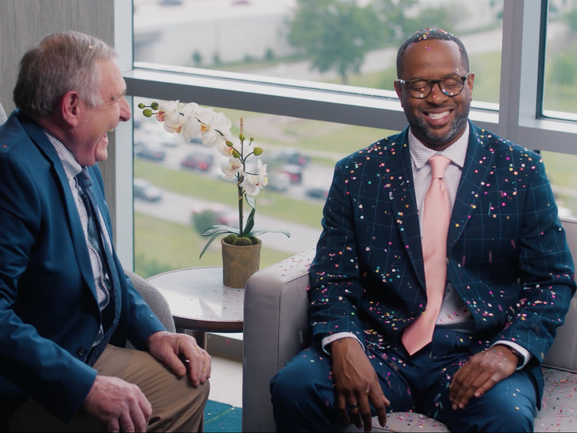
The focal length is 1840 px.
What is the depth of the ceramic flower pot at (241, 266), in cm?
390.3
